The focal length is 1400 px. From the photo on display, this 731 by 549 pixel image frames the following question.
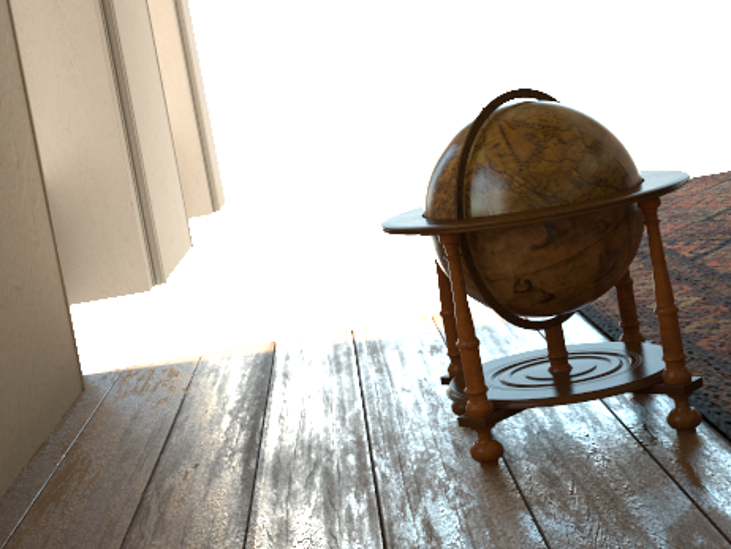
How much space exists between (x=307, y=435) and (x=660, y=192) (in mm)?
2089

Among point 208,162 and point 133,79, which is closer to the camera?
point 133,79

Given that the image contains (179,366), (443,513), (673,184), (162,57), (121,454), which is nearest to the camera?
(443,513)

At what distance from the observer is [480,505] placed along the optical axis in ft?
17.2

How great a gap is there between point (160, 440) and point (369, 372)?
1350 millimetres

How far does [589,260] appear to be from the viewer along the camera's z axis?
5635 millimetres

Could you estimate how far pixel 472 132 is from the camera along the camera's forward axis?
5.71 meters

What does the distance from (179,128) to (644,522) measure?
652 inches

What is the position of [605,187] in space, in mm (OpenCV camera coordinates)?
(933, -344, 5612)

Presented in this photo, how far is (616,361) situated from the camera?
606cm

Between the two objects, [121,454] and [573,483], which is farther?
[121,454]

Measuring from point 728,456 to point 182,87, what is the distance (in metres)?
16.1

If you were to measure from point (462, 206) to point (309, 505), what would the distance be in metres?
1.33

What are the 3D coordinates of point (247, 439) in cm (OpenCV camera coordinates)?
(-57, 79, 677)

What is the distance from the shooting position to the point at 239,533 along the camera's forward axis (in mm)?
5328

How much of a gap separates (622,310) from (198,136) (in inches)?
595

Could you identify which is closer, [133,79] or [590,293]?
[590,293]

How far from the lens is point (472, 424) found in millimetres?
5657

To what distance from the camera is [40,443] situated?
291 inches

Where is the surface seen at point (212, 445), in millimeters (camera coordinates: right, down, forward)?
(-737, 821, 6759)

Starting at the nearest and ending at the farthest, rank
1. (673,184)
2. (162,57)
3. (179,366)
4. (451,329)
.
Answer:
(673,184) → (451,329) → (179,366) → (162,57)

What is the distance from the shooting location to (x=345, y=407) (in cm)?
709

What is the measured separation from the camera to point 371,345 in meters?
8.61
